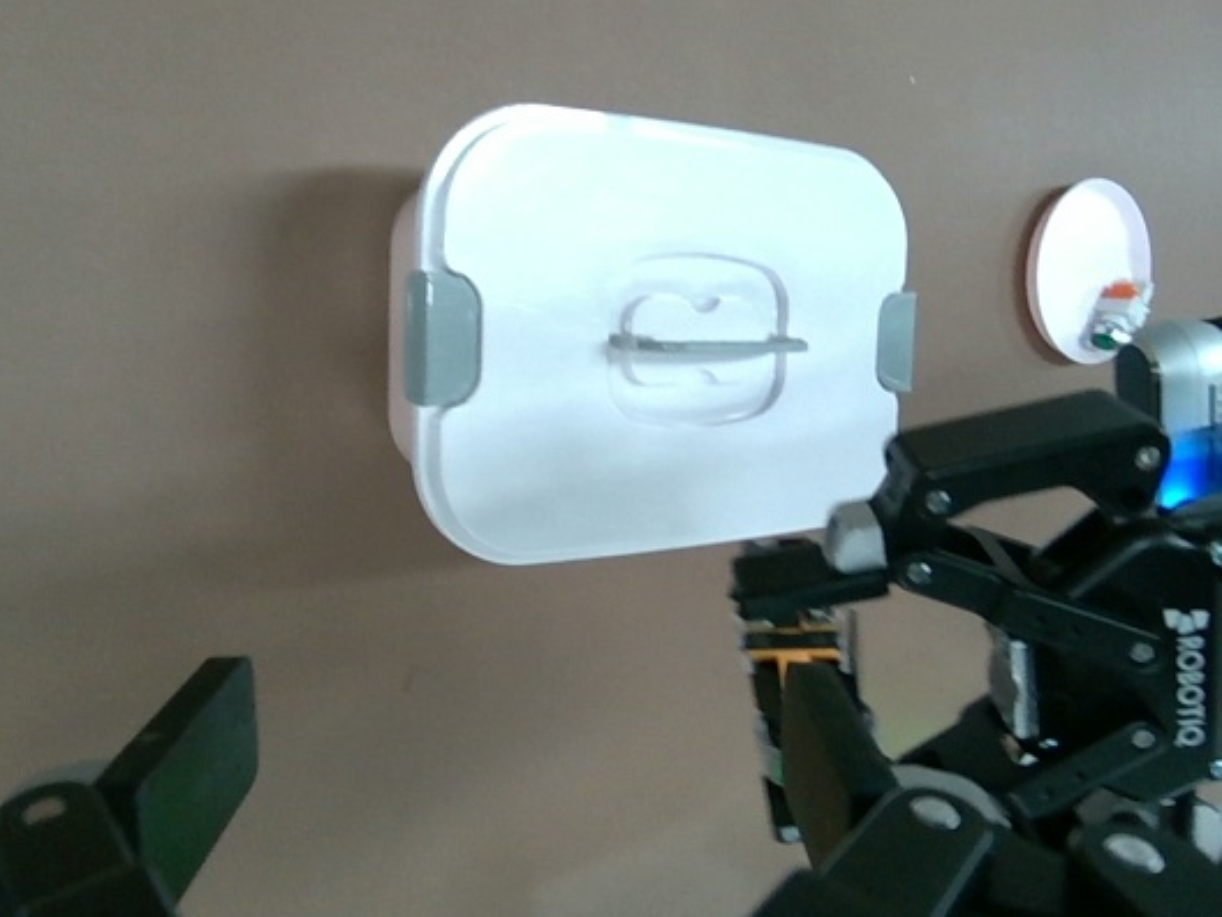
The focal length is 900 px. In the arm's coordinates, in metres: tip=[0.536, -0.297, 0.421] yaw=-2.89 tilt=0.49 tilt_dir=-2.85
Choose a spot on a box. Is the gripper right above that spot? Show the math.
Box: at (649, 362)
Where the gripper would land: (228, 437)
Error right in the image ≈ 0.203 m
Error up in the image ≈ 0.043 m
Image right, in the arm's axes = (cos(yaw), sin(yaw)) = (cos(-2.89), sin(-2.89)) = (-0.969, -0.249)
Image up, in the arm's axes = (-sin(yaw), cos(yaw)) = (0.249, -0.969)
Move = error right × image right + error up × image up = 0.203 × (-0.969, -0.249) + 0.043 × (0.249, -0.969) = (-0.186, -0.092) m
Goal = tip + move = (0.536, -0.297) + (-0.186, -0.092) = (0.350, -0.389) m
Length of the move = √((-0.186)² + (-0.092)²) = 0.208 m
Lined up (within 0.02 m)? 0.208 ≥ 0.02, so no
